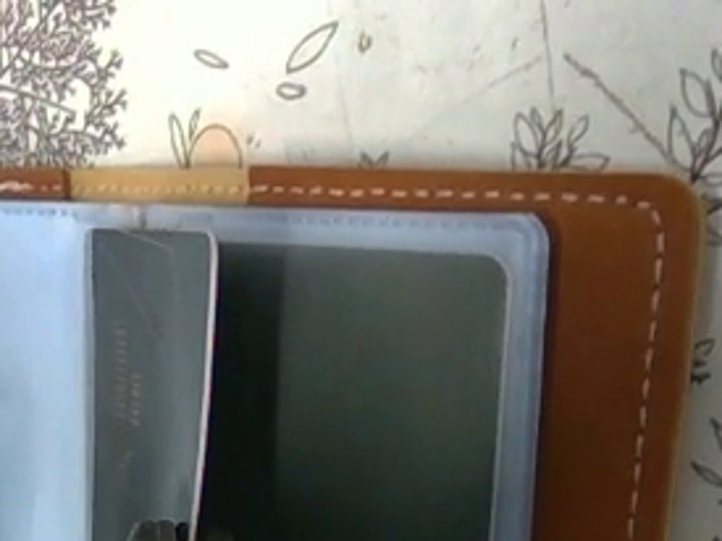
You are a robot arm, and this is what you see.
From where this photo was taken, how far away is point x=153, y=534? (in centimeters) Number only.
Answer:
13.5
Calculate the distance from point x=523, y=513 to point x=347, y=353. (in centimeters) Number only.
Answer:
2.9
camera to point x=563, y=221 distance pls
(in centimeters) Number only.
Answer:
12.7
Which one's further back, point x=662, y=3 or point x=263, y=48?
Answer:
point x=263, y=48
